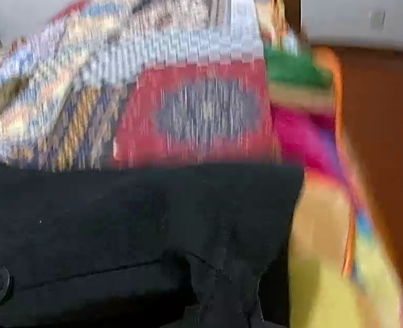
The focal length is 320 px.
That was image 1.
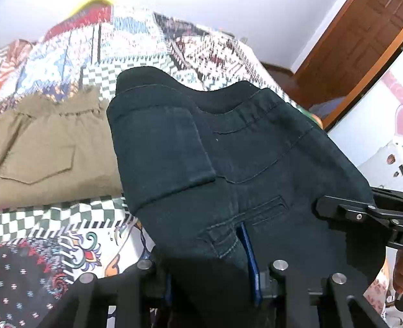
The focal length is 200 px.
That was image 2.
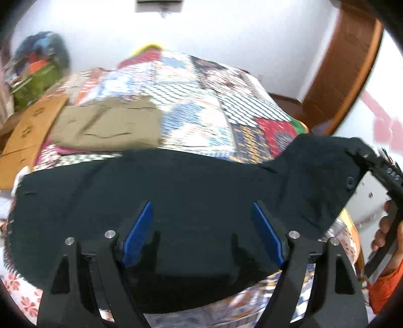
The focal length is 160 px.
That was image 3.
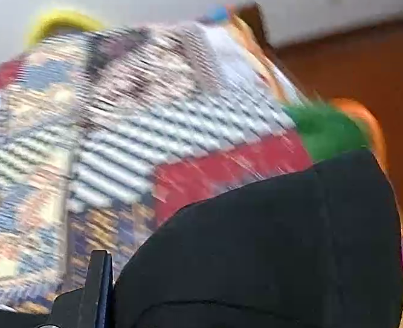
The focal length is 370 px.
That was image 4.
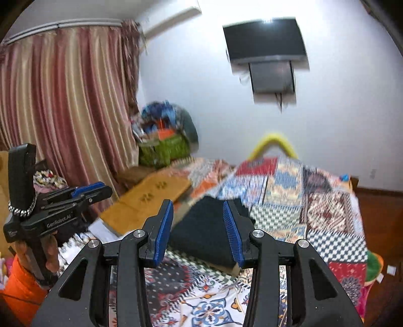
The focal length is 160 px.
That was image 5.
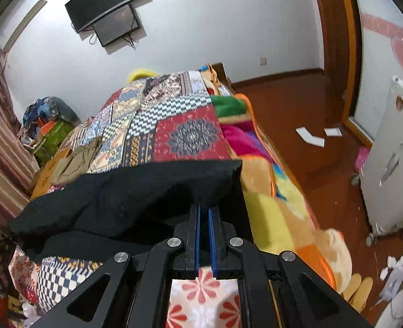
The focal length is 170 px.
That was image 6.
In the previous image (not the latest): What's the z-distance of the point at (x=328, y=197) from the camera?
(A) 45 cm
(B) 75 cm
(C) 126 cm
(A)
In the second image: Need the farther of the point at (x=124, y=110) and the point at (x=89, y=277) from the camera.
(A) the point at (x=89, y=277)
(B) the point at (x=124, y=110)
(B)
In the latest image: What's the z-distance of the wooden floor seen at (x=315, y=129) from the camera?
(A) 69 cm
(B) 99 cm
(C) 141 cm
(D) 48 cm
(B)
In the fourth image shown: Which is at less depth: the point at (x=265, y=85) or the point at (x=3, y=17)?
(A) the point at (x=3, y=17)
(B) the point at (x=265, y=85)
(B)
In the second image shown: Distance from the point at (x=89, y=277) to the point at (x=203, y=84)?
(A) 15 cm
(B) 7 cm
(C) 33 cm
(C)
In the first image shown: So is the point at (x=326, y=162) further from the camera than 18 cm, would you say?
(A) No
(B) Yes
(B)
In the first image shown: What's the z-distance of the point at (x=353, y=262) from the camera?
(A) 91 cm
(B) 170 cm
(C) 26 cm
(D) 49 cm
(C)
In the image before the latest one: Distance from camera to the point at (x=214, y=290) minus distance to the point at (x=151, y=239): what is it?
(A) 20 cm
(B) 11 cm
(A)
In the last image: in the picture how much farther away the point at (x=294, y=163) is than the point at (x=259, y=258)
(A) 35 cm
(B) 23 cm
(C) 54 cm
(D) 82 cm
(D)
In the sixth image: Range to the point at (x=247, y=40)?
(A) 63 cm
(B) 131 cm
(B)
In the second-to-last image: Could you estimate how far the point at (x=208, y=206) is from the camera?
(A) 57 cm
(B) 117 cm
(A)
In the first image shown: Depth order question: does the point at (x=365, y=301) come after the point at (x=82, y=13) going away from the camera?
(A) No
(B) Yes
(A)
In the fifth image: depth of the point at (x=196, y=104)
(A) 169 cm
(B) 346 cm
(A)
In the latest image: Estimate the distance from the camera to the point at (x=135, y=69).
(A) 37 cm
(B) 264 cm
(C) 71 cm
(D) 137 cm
(D)
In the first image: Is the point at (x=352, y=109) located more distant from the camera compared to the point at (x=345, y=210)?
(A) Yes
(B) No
(A)
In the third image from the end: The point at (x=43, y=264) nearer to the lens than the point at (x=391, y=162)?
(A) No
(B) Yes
(B)
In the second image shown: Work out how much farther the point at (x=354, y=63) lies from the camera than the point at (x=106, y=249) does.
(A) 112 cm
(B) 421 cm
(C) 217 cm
(A)
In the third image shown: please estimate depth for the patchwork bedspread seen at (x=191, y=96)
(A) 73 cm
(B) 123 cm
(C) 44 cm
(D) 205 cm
(C)
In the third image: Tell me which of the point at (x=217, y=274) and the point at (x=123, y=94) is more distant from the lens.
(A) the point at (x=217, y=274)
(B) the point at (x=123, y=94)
(B)
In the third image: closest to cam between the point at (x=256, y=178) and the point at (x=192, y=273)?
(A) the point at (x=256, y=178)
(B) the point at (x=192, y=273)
(B)
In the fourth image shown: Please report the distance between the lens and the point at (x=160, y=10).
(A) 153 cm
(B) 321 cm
(A)
